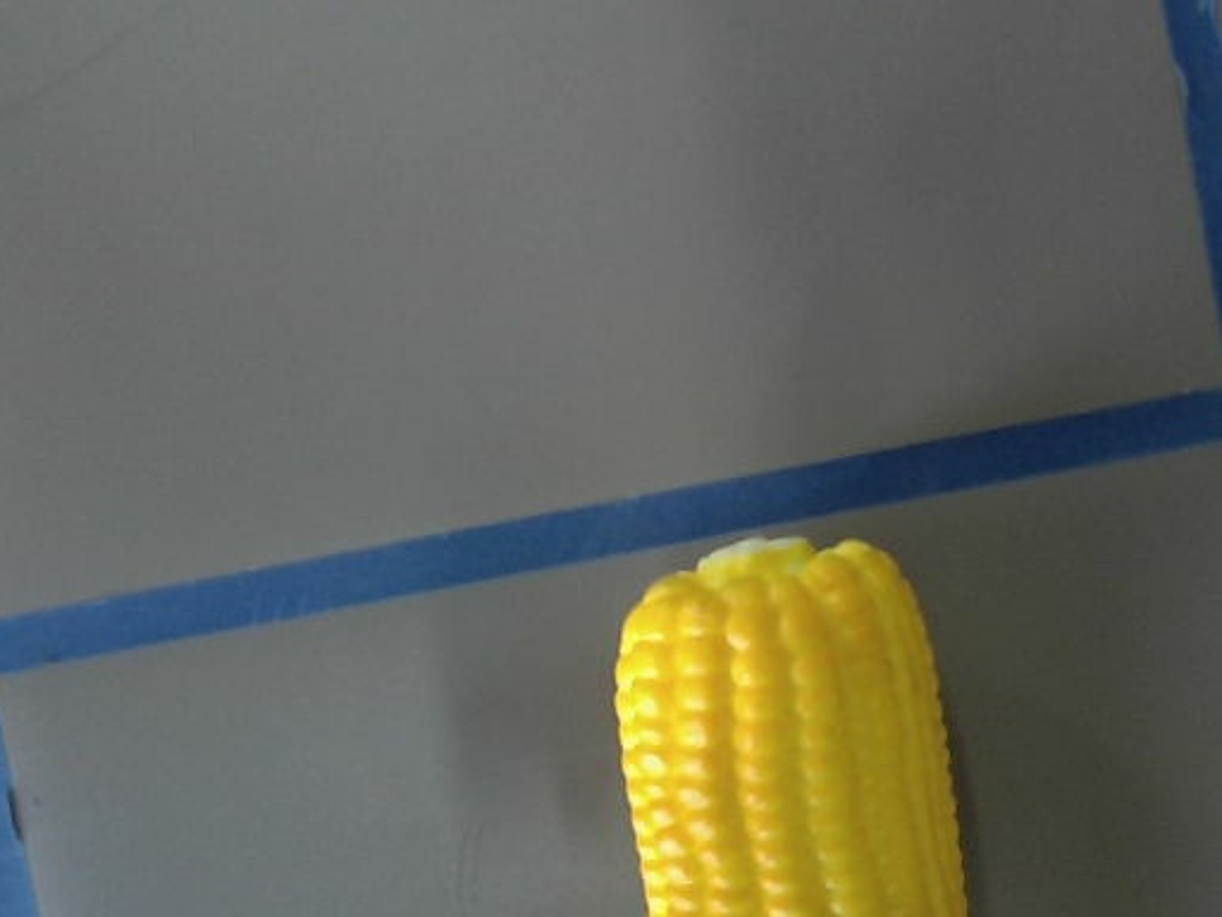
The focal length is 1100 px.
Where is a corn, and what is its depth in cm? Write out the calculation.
Location: (776, 691)
Opposite edges: (642, 873), (957, 831)
Size in the image = sqrt((957 - 642)^2 + (873 - 831)^2) = 318 px
Real size: about 4.9 cm
Distance = focal length * real size / size in the image = 1100 * 4.9 / 318 = 16.9 cm
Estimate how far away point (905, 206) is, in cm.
19.6
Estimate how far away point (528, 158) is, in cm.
19.4
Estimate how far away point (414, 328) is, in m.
0.195
